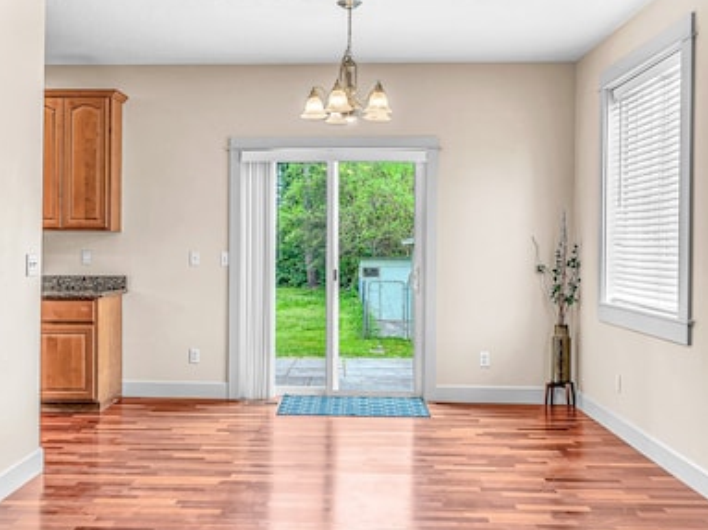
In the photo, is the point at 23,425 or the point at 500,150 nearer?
the point at 23,425

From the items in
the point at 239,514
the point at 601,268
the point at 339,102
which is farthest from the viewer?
the point at 601,268

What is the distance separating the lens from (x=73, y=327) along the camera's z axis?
5964mm

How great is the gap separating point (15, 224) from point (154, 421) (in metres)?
2.12

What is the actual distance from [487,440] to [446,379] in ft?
4.53

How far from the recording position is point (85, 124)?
636 cm

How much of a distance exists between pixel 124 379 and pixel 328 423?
1.91 m

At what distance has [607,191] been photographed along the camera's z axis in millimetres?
5764

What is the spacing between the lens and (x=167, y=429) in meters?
5.46

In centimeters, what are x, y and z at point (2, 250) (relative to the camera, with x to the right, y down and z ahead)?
(-164, -7, 388)

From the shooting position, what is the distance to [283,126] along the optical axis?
658cm

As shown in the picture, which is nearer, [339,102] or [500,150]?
[339,102]

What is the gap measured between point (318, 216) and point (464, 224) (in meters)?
1.17

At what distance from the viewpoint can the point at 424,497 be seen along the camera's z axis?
13.0 feet

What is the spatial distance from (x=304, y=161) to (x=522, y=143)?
173 cm

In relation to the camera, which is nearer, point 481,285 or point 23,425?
point 23,425

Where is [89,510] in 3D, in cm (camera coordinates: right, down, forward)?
(-119, 111, 375)

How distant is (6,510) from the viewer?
12.2 feet

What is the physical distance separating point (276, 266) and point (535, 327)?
6.93 feet

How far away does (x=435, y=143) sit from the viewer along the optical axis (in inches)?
257

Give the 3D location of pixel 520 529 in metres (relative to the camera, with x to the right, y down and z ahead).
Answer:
(0.71, 1.12, 3.55)

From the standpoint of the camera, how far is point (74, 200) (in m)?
6.37

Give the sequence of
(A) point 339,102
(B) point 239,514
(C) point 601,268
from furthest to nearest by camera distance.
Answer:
(C) point 601,268 → (A) point 339,102 → (B) point 239,514
